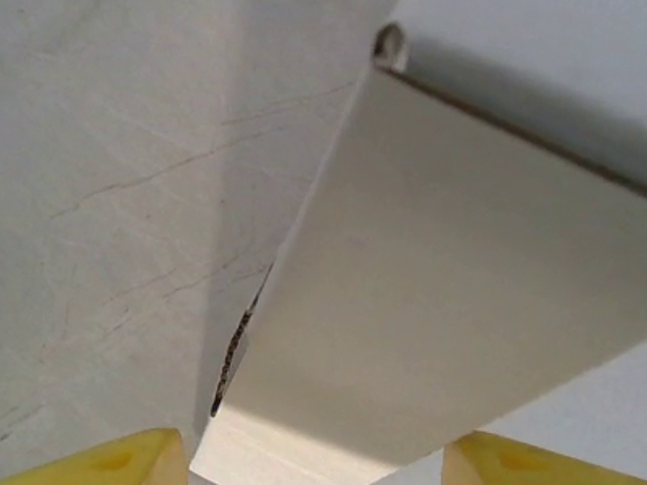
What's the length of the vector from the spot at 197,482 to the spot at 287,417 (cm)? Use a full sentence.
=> The direct distance between the spot at 197,482 and the spot at 287,417 works out to 6.4 centimeters.
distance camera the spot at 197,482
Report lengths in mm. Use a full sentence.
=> In camera coordinates, the spot at 197,482 has a depth of 146 millimeters.
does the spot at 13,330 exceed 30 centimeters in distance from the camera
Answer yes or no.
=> no
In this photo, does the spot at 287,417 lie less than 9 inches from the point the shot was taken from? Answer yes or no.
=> yes
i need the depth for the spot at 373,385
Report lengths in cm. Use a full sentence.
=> Relative to the camera, the spot at 373,385 sits at a depth of 7.4 centimeters.
